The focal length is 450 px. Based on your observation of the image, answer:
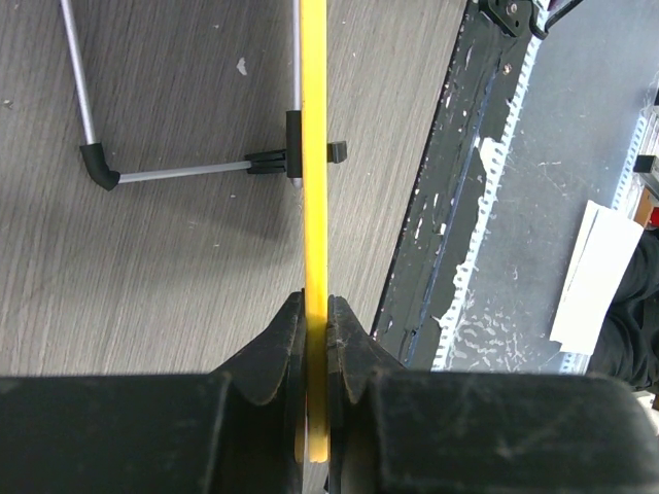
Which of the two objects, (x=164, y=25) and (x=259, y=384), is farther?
(x=164, y=25)

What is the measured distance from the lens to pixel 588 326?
2.297 ft

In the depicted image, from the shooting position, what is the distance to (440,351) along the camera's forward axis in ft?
1.60

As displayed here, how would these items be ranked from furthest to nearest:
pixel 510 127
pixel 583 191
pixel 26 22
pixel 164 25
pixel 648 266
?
1. pixel 648 266
2. pixel 583 191
3. pixel 510 127
4. pixel 164 25
5. pixel 26 22

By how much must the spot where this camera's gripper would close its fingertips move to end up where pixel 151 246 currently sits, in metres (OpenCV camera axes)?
(-0.104, -0.019, 0.121)

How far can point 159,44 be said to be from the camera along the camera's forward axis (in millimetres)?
250

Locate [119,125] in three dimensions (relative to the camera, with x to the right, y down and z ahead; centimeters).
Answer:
(-11.7, -6.8, 24.5)

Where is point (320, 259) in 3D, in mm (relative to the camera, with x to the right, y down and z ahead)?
(-2, 3, 110)

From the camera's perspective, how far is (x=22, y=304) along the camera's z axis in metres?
0.23

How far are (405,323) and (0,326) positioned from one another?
32.9 cm

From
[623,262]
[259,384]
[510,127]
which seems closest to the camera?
[259,384]

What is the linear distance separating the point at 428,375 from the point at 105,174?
25.2 cm

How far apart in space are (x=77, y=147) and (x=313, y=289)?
190 millimetres

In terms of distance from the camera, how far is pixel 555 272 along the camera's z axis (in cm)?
62.7

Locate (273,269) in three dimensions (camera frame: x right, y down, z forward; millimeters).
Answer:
(-42, 17, 331)

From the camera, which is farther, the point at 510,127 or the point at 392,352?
the point at 510,127

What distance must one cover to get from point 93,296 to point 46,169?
0.247 ft

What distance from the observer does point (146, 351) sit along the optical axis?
282 millimetres

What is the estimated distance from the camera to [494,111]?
0.46 meters

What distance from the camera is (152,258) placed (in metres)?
0.27

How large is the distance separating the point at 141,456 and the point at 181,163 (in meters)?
0.26

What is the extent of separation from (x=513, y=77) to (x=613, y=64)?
0.25 meters

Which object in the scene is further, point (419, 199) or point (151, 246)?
point (419, 199)

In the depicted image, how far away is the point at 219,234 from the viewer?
29.7 centimetres

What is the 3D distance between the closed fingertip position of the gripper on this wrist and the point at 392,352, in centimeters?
31.3

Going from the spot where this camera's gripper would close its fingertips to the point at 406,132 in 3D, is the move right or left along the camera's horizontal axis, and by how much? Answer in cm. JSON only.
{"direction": "right", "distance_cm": 7.2}

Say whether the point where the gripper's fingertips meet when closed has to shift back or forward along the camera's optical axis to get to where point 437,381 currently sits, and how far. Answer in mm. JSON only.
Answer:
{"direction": "back", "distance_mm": 116}
